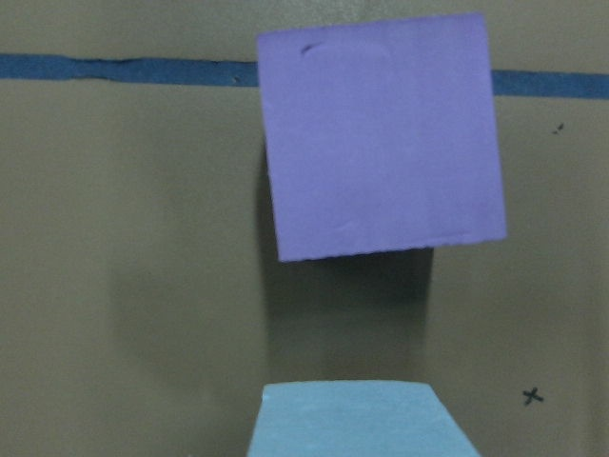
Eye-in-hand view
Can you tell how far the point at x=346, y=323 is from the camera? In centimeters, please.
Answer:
Its depth is about 17.4 cm.
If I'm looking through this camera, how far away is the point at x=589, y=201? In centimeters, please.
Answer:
Roughly 17.6 cm from the viewpoint.
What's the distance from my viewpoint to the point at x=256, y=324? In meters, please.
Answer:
Estimated at 0.173 m.
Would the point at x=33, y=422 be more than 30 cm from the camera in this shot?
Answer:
no
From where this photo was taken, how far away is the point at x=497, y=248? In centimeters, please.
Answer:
Estimated at 17.5 cm.
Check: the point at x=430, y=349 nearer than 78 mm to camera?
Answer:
no
